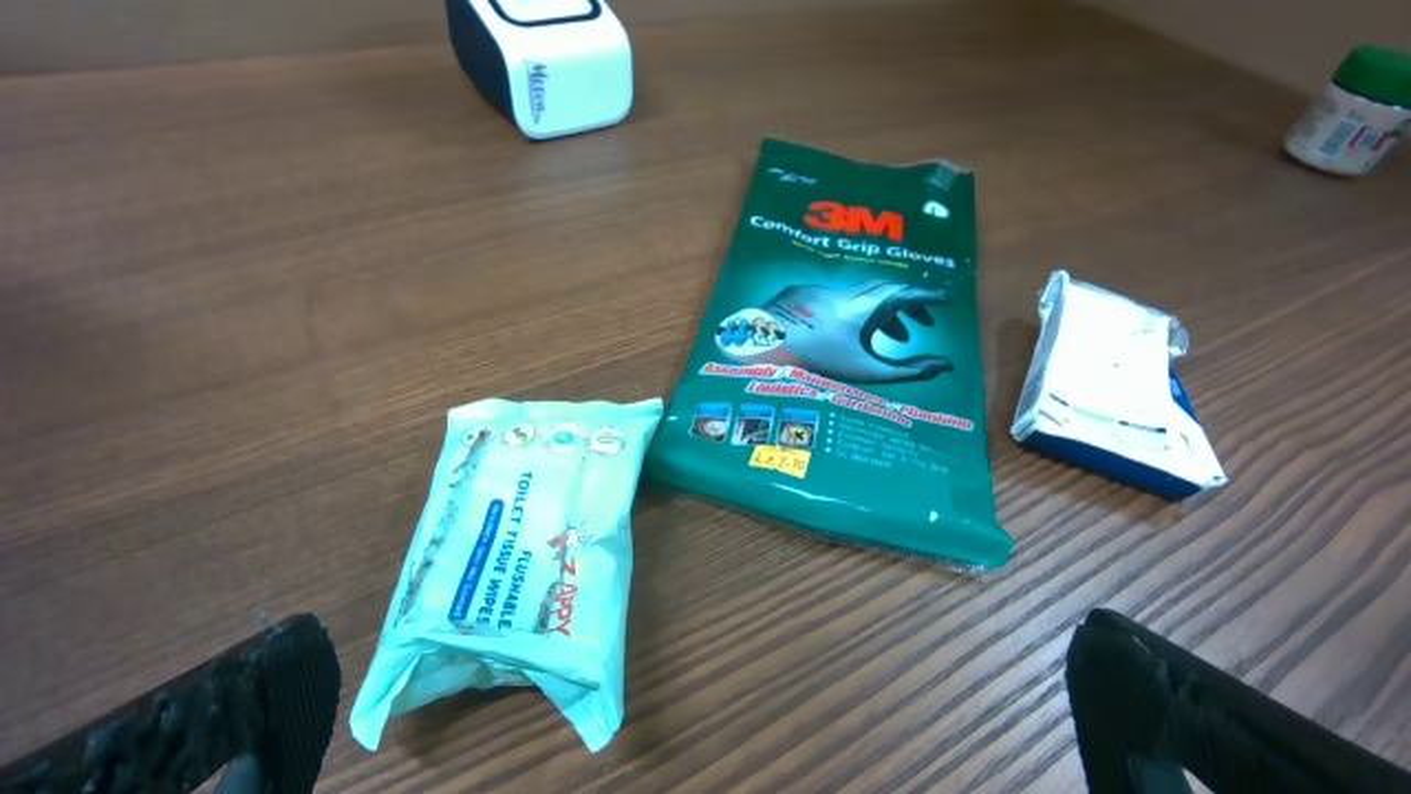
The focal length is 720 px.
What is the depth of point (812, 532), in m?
0.27
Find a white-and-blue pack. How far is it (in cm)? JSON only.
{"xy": [1121, 387], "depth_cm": 32.8}
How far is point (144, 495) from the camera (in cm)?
24.8
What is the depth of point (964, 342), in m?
0.34
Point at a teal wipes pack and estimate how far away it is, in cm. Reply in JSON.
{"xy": [519, 561], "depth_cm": 21.2}
